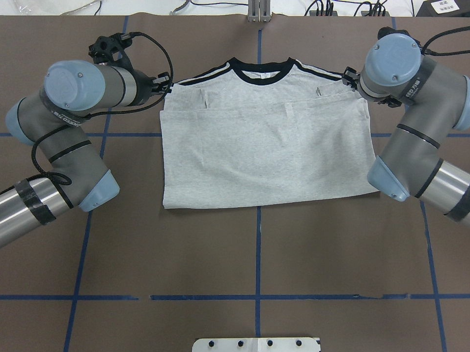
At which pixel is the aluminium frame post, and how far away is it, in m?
(258, 11), 0.992 m
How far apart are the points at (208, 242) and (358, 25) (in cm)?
76.7
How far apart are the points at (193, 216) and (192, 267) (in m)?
0.118
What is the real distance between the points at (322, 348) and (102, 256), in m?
0.528
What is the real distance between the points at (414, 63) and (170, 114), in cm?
60.9
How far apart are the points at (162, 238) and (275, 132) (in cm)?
38.2
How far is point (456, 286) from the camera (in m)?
0.770
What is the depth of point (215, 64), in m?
0.979
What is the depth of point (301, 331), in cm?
73.5
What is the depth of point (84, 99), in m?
0.529
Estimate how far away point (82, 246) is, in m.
0.791
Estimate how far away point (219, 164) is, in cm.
85.4
